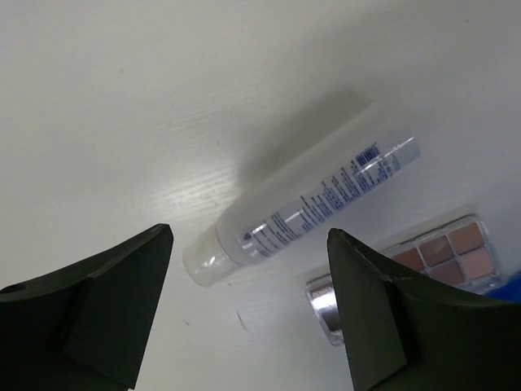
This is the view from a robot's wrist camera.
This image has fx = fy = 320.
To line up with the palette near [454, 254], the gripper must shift right.
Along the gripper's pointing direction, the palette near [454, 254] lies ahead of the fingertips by 29 mm.
